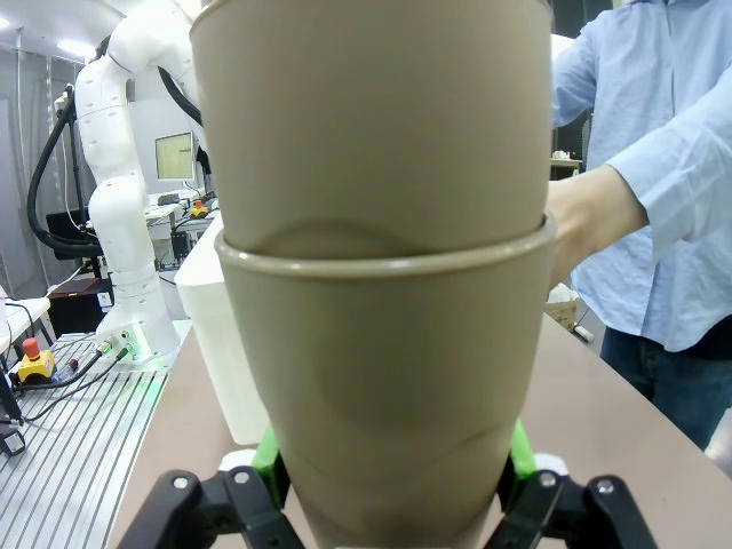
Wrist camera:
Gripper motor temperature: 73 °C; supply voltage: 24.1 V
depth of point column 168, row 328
33.5 inches
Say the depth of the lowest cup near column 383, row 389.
2.6 inches
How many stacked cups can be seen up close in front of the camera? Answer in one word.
Two
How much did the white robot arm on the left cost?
I can't tell the robot arm's price from the photo.
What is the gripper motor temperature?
The gripper motor temperature is 73 °C.
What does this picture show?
Stacked beige-brown cups fill the view between the gripper's fingers, with a white robot arm on the left and a person in a light blue shirt on the right.
